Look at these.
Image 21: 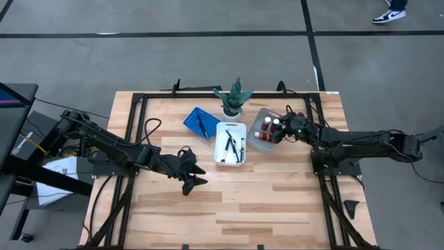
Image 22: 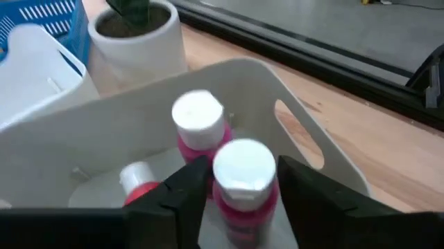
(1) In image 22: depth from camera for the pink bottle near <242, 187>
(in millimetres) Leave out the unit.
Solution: 89
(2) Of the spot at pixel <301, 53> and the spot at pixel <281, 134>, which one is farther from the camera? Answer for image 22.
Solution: spot at pixel <301, 53>
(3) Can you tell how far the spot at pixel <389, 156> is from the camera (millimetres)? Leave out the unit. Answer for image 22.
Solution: 207
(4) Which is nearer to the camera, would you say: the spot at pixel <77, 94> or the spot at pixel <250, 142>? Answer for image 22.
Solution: spot at pixel <250, 142>
